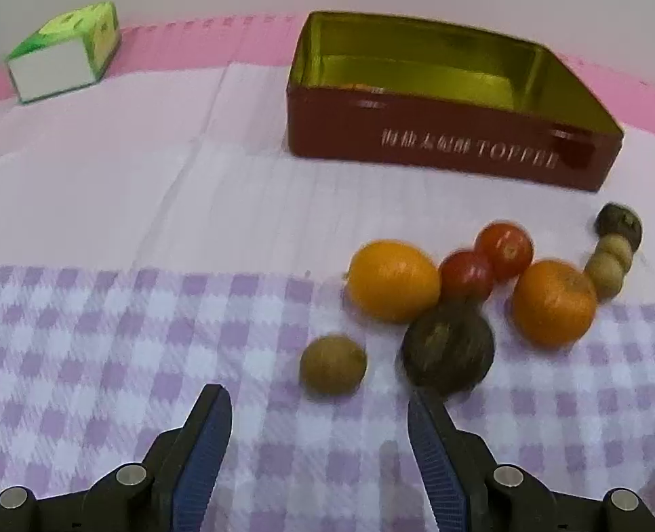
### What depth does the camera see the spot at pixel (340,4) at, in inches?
Approx. 17.2 in

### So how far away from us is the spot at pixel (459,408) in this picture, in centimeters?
Approx. 15.6 cm

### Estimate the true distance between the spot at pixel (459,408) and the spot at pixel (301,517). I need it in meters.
Approx. 0.076 m

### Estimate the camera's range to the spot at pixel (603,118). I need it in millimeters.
Approx. 249 mm

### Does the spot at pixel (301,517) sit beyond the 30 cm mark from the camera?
No

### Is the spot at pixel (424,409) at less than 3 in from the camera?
No

